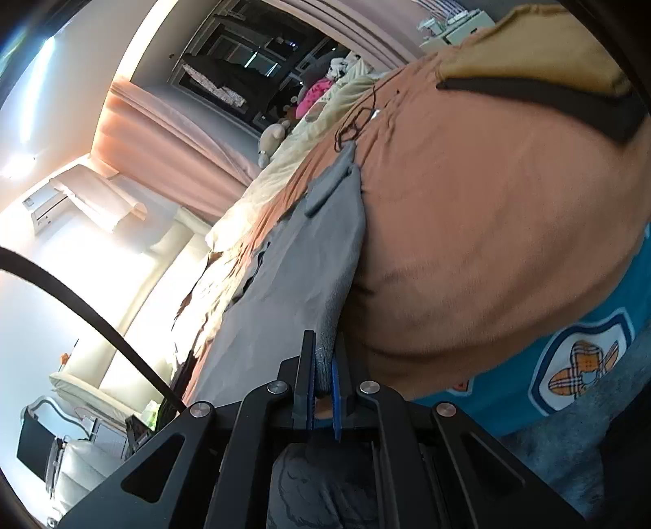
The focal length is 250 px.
Operator: The surface at (x=112, y=315) and the surface at (x=204, y=219): which of them is farther from the lens?
Robot: The surface at (x=204, y=219)
Operator: Next, the distance between the surface at (x=214, y=127) and the surface at (x=130, y=322). Roughly is fine.
Robot: Roughly 1.5 m
Operator: I'd like the distance from the camera to the surface at (x=146, y=106). Roughly is fine.
Robot: Roughly 1.3 m
Operator: is the surface at (x=130, y=322) further away than 0.81 m from cam
(yes/no)
Robot: Yes
Operator: Which one is more in the foreground, the surface at (x=220, y=272) or the surface at (x=214, y=127)?
Robot: The surface at (x=220, y=272)
Operator: Is the surface at (x=186, y=168) less than 1.1 m out from the lens? (yes/no)
Robot: No
Operator: Checking: how far is the surface at (x=220, y=272) from the surface at (x=146, y=106)? Roughly is fine.
Robot: Roughly 1.5 m
